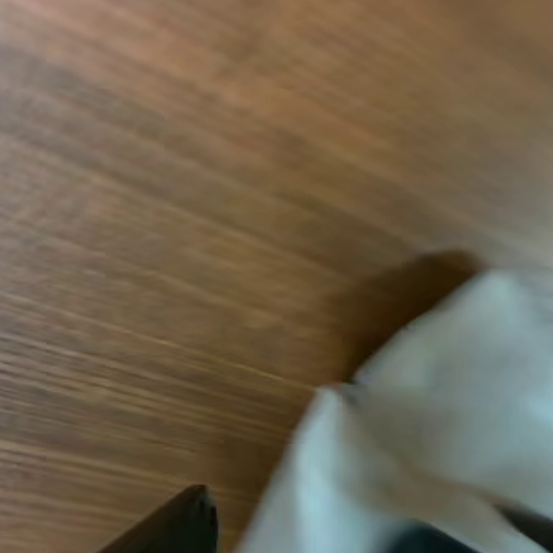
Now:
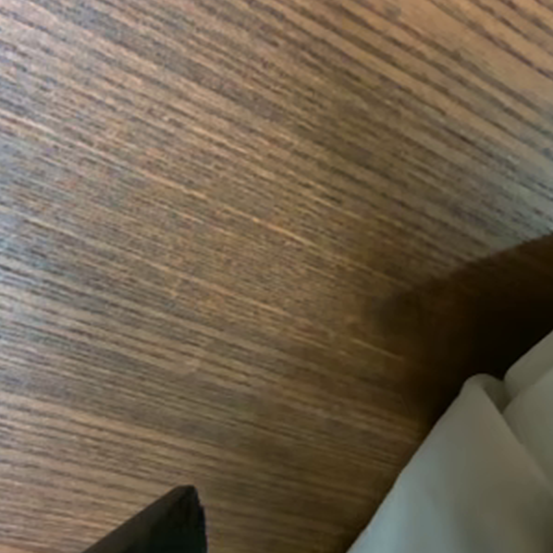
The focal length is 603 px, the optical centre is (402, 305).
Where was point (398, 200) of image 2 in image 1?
[268, 252]
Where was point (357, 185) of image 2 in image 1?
[234, 242]
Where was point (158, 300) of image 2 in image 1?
[72, 342]
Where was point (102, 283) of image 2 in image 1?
[24, 330]
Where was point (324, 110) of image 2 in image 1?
[202, 185]
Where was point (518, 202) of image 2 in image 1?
[366, 248]
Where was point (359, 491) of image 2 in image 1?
[257, 494]
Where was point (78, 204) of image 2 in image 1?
[2, 267]
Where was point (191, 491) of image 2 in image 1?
on the gripper
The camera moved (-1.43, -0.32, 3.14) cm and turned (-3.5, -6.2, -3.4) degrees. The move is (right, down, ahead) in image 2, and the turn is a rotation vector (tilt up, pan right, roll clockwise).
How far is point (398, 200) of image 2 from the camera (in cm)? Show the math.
In image 1: (268, 252)
Lens distortion: small
Without the rotation = (268, 252) rotated by (3.5, 6.2, 3.4) degrees = (339, 210)
Parallax in x = 339 - 398 = -59 px
Pixels from centre = 339 - 402 = -63 px
Depth = (focal length * move right - pixels from centre * move ahead) / parallax = (603 * (-1.43) - (-63) * 3.14) / (-59) = (-862.29 - (-197.82)) / (-59) = -664.47 / (-59) = 11.3 cm
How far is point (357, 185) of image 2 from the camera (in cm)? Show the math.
In image 1: (234, 242)
Lens distortion: small
Without the rotation = (234, 242) rotated by (3.5, 6.2, 3.4) degrees = (306, 199)
Parallax in x = 306 - 357 = -51 px
Pixels from centre = 306 - 402 = -96 px
Depth = (focal length * move right - pixels from centre * move ahead) / parallax = (603 * (-1.43) - (-96) * 3.14) / (-51) = (-862.29 - (-301.44)) / (-51) = -560.85 / (-51) = 11.0 cm
